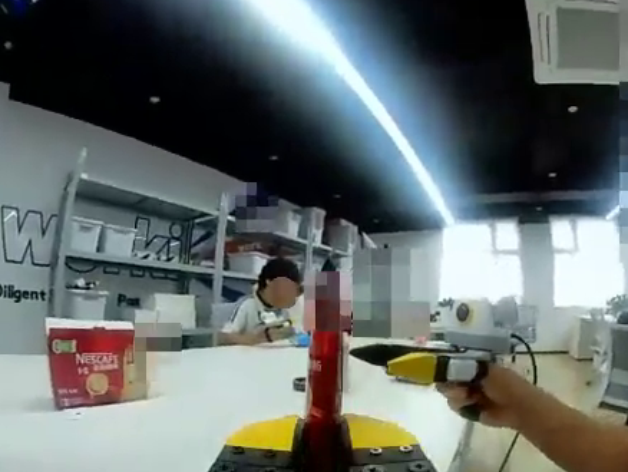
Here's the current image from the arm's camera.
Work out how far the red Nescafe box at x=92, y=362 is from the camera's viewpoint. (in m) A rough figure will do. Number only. 0.5
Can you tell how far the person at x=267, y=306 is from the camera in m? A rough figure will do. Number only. 1.8
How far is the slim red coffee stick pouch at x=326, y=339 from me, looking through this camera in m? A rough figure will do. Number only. 0.1
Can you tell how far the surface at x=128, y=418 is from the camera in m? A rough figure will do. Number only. 0.4
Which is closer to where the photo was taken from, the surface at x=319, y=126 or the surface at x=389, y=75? surface at x=389, y=75
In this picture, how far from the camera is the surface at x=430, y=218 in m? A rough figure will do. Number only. 5.7
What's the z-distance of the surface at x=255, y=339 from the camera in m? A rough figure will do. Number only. 1.6
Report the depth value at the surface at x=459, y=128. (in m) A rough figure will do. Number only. 2.8
